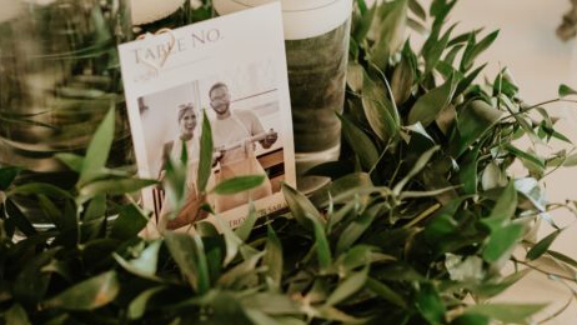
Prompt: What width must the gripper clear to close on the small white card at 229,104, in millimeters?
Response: 98

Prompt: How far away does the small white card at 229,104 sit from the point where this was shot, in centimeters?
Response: 88.8

